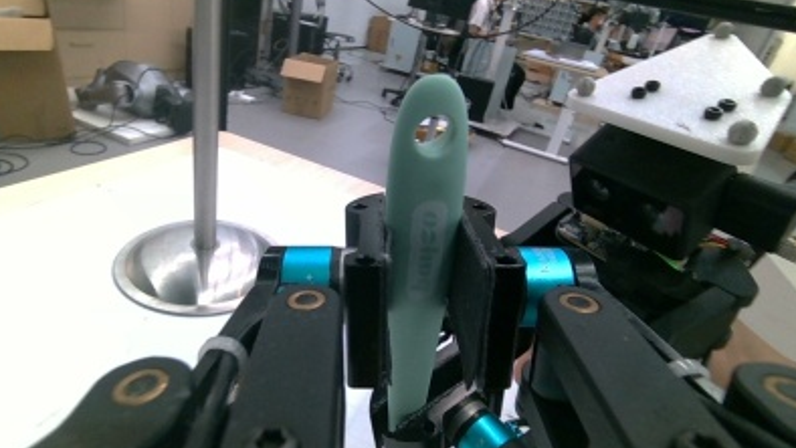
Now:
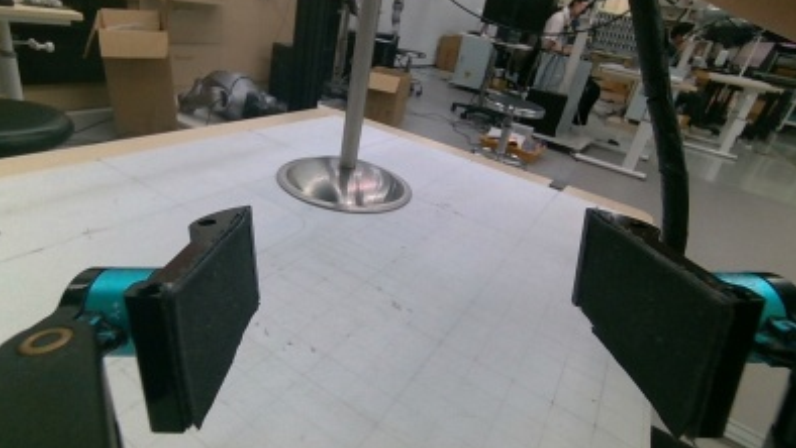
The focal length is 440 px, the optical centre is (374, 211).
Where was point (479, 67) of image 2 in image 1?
[409, 51]
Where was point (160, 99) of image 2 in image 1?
[49, 97]
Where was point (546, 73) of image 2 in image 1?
[473, 59]
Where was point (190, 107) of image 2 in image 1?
[92, 103]
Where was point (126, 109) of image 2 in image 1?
[7, 110]
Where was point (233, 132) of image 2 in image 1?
[76, 188]
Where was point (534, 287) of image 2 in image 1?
hidden
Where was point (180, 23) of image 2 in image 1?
[73, 5]
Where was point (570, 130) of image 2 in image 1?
[498, 114]
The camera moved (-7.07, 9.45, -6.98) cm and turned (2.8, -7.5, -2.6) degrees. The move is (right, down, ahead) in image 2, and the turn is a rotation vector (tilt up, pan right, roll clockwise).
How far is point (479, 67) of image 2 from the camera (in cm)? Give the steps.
Match in image 1: (409, 51)
Lens distortion: small
With the camera's turn undone = (409, 51) rotated by (-2.8, 7.5, 2.6) degrees = (474, 75)
Parallax in y = 75 - 67 = 8 px, too small to triangulate
Estimated depth ≈ 388.9 cm
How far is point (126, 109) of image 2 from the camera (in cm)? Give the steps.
Match in image 1: (7, 110)
Lens distortion: small
With the camera's turn undone = (7, 110) rotated by (-2.8, 7.5, 2.6) degrees = (102, 127)
Parallax in x = 102 - 126 = -24 px
Pixels from centre = 102 - 374 = -272 px
Depth = (focal length × move right - pixels from centre × move ahead) / parallax = (440 × (-7.07) - (-272) × (-6.98)) / (-24) = (-3110.8 - 1898.56) / (-24) = -5009.36 / (-24) = 208.7 cm
